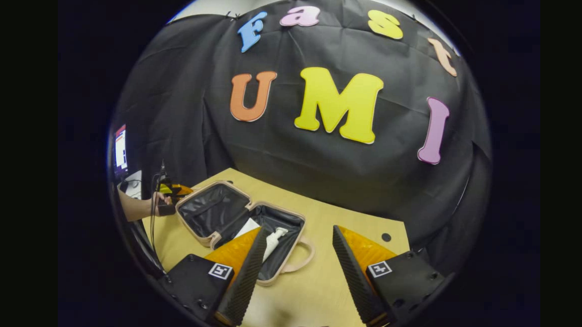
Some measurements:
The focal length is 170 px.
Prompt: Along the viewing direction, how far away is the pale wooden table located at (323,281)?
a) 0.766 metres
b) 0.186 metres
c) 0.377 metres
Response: c) 0.377 metres

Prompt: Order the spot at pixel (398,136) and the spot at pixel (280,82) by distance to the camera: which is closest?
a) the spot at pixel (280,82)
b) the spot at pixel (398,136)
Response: b) the spot at pixel (398,136)

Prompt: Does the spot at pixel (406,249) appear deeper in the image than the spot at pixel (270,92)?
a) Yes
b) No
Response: b) No

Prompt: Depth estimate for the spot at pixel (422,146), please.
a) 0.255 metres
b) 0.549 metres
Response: b) 0.549 metres

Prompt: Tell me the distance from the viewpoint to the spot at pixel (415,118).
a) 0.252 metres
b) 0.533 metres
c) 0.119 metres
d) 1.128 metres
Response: b) 0.533 metres

